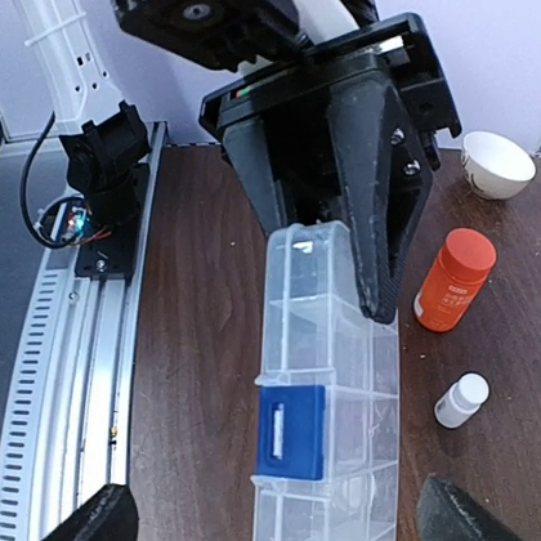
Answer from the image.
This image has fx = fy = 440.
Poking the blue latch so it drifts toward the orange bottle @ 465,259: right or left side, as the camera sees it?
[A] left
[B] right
[A]
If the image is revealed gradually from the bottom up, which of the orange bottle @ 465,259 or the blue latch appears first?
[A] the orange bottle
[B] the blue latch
[B]
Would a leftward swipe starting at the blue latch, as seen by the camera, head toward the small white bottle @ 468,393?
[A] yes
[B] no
[B]
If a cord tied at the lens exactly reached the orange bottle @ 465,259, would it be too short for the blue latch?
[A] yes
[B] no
[B]
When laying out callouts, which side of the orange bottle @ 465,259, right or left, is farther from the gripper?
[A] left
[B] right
[B]
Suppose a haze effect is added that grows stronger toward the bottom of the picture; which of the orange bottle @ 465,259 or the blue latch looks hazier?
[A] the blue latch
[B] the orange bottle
[A]
